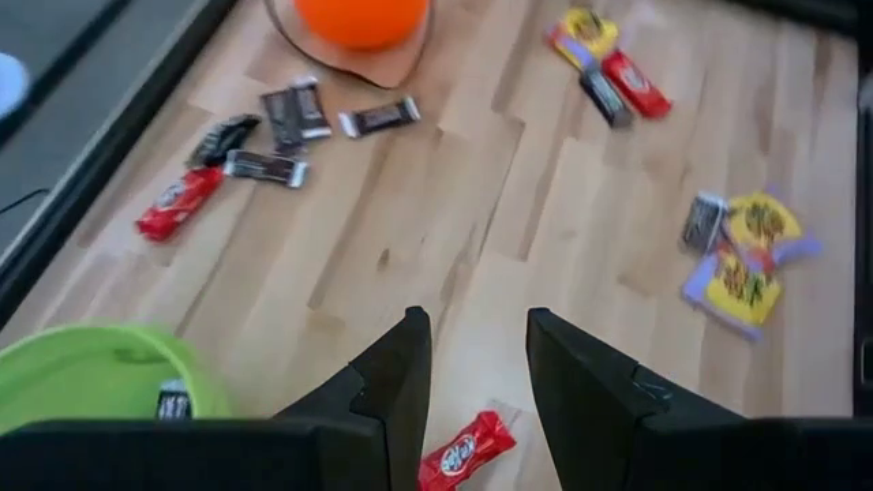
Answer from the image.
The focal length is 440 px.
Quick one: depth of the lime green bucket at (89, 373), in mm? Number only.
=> 312
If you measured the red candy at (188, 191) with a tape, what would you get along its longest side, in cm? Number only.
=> 8.6
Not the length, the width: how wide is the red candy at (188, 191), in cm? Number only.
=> 3.1
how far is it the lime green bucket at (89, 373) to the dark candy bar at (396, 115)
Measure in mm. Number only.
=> 344
